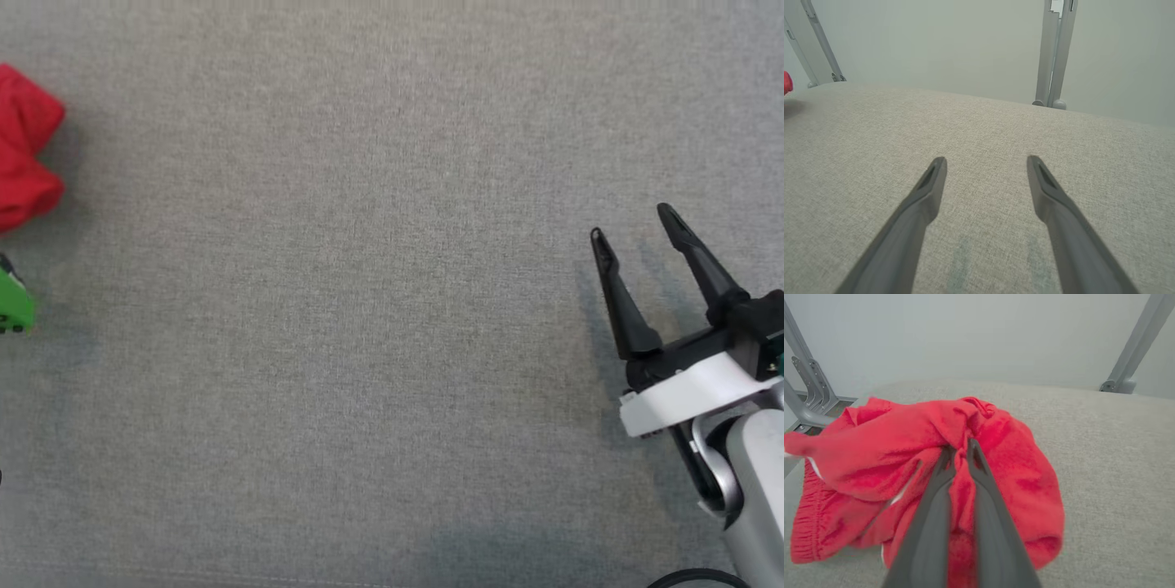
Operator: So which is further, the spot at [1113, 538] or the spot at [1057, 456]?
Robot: the spot at [1057, 456]
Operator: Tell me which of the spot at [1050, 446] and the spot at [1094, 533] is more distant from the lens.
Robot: the spot at [1050, 446]
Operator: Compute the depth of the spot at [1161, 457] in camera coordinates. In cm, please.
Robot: ~20.4 centimeters
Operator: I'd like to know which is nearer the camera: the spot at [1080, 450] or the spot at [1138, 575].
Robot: the spot at [1138, 575]
